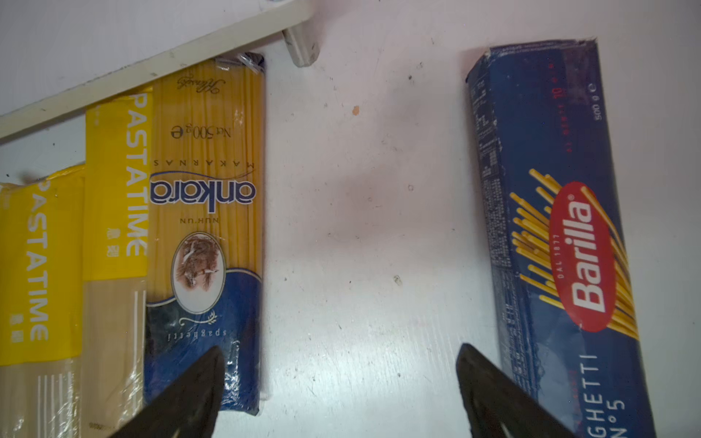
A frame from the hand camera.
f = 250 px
For a grab at the centre of this view, which way should the robot correct to get the narrow spaghetti box seen at (550, 227), right or left?
[A] right
[B] left
A
Assuming x increases rightward, does the ankara bag seen at (205, 227) have a smaller x-coordinate than the image's centre pixel?
[A] yes
[B] no
A
